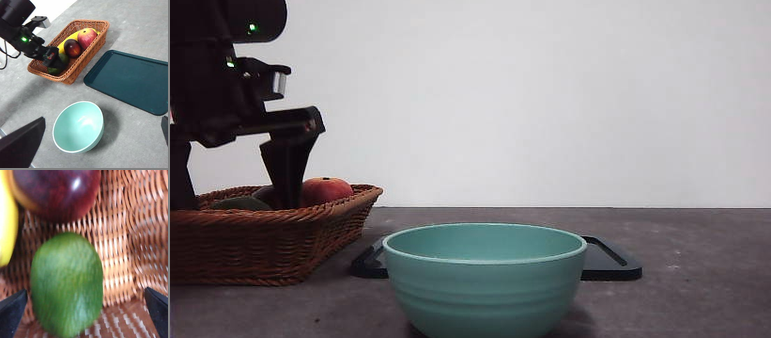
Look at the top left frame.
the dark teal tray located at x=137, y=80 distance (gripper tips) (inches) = 13.1
